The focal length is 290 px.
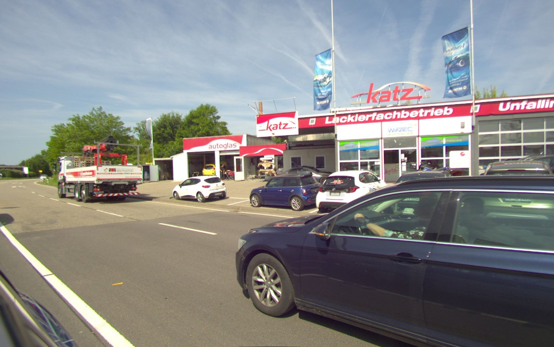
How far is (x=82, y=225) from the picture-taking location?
913 cm

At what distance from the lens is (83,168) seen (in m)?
17.3

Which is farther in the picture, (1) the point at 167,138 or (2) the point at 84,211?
(1) the point at 167,138

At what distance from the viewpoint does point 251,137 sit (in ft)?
107

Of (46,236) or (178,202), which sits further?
(178,202)

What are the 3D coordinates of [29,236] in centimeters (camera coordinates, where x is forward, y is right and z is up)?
(727, -613, -157)

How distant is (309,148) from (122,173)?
16.7 meters

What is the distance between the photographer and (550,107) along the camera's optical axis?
49.5 ft

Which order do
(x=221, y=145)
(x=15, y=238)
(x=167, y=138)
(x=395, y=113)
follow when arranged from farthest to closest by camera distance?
1. (x=167, y=138)
2. (x=221, y=145)
3. (x=395, y=113)
4. (x=15, y=238)

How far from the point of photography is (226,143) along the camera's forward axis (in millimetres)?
31738

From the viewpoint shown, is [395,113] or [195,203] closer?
[195,203]

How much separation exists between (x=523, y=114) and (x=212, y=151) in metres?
26.3

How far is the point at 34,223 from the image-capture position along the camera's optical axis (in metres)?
9.70

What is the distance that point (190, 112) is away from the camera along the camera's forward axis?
44675 mm

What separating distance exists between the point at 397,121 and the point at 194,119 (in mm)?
33931

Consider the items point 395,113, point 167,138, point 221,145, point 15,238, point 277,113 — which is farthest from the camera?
point 167,138

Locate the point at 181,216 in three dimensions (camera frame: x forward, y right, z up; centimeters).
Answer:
(1095, -347, -162)

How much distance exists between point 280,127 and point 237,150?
12.8m

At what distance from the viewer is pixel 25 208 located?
14.7 metres

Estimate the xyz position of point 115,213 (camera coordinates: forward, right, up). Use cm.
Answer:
(1249, -681, -173)

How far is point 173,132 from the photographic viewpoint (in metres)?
45.9

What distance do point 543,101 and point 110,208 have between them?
913 inches

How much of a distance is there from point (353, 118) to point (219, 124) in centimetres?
2982
